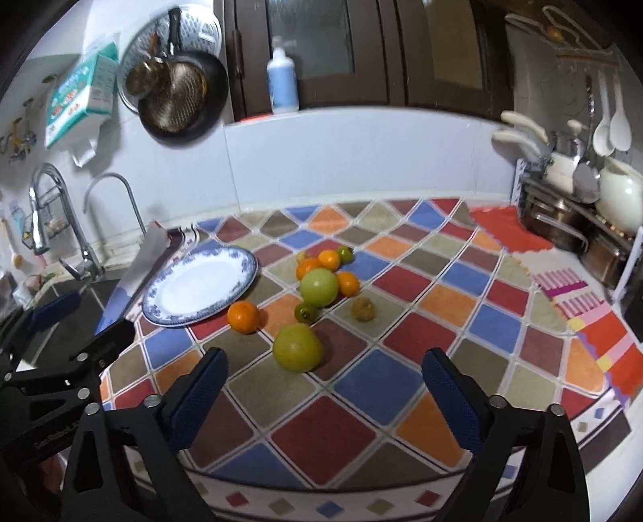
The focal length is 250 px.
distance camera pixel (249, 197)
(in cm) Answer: around 53.1 centimetres
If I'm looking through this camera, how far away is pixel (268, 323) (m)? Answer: around 0.307 metres
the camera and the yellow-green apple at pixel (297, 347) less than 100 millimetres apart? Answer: no
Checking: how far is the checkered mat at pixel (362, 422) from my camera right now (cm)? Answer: around 19.4 centimetres
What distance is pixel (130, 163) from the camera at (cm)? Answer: around 43.5 centimetres
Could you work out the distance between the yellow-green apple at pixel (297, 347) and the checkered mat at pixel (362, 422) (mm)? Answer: around 92 millimetres
